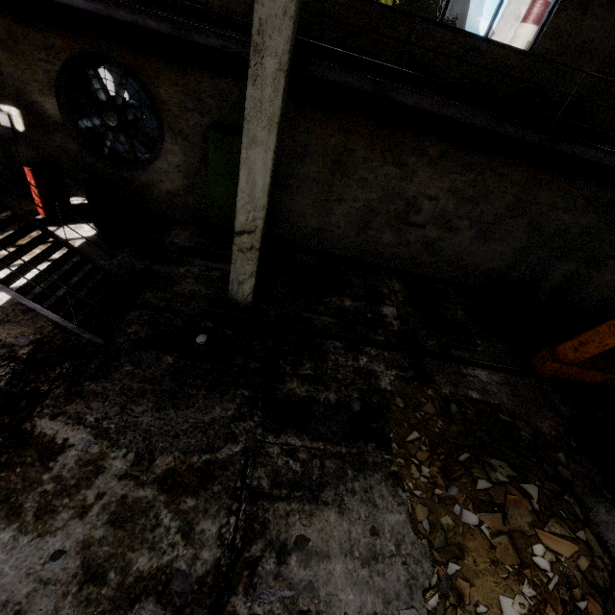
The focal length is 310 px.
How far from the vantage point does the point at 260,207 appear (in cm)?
481

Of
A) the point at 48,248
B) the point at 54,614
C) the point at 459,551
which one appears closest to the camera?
the point at 54,614

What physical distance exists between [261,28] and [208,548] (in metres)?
5.69

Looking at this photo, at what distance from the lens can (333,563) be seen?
330 cm

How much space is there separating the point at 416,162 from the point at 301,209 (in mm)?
2906

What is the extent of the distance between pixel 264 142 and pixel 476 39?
16.2ft

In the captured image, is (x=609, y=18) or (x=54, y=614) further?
(x=609, y=18)

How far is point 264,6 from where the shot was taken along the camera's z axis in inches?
134

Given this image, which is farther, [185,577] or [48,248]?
[48,248]

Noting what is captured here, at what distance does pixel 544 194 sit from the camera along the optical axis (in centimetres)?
745

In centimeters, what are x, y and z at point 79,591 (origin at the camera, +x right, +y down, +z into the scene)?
(-202, 252, 273)

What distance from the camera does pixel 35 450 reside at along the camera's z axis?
346 cm

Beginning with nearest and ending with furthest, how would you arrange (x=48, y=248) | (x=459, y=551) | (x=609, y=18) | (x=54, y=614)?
(x=54, y=614) < (x=459, y=551) < (x=48, y=248) < (x=609, y=18)

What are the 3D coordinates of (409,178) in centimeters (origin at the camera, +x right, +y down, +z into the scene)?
(243, -308, 732)

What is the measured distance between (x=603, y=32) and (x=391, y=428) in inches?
318

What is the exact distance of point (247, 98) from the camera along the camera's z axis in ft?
12.9

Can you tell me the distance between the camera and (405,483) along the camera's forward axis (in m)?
4.12

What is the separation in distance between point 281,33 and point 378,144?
3.89m

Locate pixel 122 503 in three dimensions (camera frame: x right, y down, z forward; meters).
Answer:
(-1.97, 2.08, 3.28)

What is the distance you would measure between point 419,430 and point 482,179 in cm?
605

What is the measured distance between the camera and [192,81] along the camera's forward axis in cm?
629

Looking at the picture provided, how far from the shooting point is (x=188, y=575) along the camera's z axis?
9.75 feet

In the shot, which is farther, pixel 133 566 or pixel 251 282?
pixel 251 282
